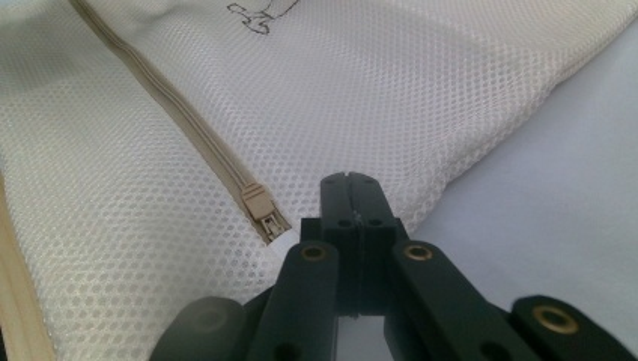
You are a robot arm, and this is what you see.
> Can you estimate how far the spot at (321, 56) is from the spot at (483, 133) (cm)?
~12.0 cm
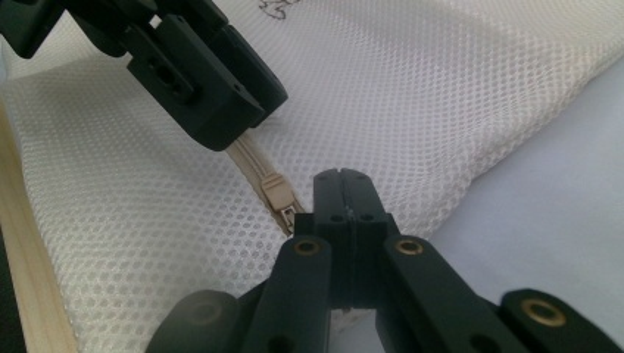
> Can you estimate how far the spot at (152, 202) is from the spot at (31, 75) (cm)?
~14.0 cm
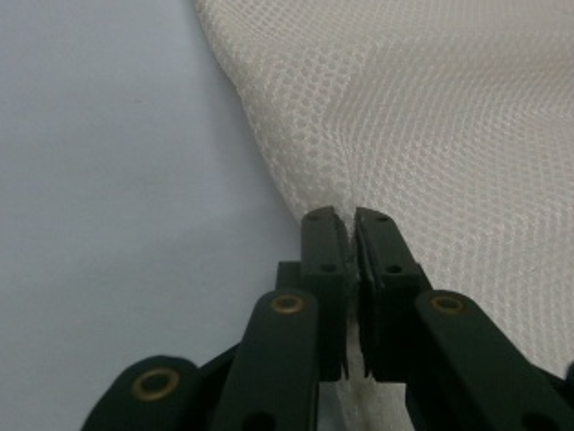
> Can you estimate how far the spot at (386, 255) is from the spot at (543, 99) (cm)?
~15.5 cm
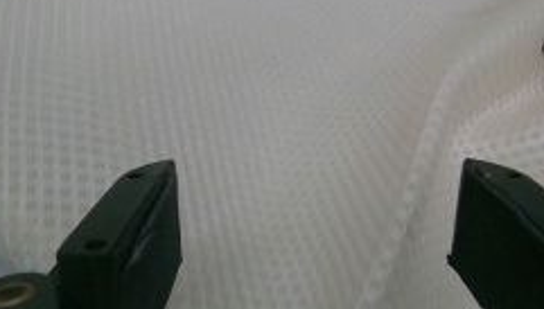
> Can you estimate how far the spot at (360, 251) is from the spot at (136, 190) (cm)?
~8.0 cm
